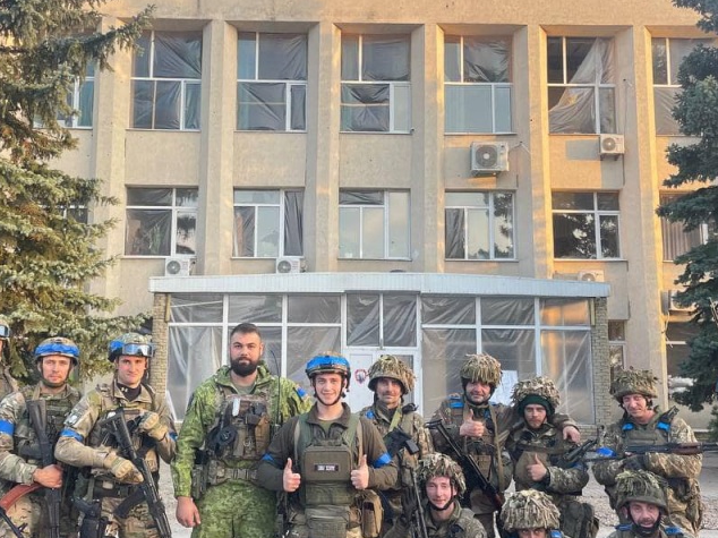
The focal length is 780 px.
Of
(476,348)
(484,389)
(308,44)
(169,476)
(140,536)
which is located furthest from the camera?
(308,44)

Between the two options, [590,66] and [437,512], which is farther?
[590,66]

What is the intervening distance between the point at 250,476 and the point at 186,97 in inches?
632

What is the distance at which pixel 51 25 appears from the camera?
10771 mm

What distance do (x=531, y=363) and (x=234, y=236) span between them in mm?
7641

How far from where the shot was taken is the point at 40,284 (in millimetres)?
10157

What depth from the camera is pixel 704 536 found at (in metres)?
8.98

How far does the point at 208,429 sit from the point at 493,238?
49.5 feet

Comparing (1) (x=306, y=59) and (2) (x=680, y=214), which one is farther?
(1) (x=306, y=59)

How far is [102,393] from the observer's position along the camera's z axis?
190 inches

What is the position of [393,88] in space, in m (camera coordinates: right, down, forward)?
(0.88, -4.59, 19.60)

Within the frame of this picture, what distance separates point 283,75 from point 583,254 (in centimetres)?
882

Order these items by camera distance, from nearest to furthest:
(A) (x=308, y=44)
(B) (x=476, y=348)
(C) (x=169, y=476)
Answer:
(C) (x=169, y=476) < (B) (x=476, y=348) < (A) (x=308, y=44)

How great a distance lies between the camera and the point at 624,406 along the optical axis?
18.3 feet

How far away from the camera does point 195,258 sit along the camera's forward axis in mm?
18597

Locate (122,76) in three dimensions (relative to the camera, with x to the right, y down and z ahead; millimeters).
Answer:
(-5810, -4739, 18833)

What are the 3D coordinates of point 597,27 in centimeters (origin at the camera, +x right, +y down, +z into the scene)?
(597, -605, 1934)

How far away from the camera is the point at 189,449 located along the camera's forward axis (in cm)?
485

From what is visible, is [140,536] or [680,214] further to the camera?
[680,214]

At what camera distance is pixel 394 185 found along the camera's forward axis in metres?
19.2

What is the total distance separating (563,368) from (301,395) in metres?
12.6

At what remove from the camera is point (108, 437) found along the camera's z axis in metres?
4.65

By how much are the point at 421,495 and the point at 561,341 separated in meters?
12.5
